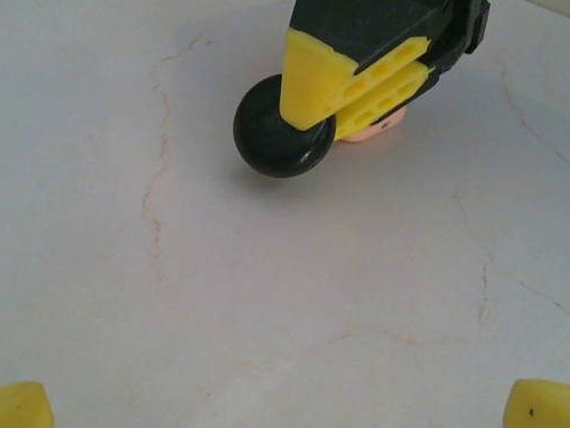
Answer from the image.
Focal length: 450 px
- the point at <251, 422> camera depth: 14.9 centimeters.
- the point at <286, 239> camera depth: 21.1 centimeters.
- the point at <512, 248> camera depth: 23.3 centimeters.
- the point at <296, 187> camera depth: 23.9 centimeters.
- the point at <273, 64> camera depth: 33.3 centimeters.
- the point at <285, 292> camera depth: 19.0 centimeters.
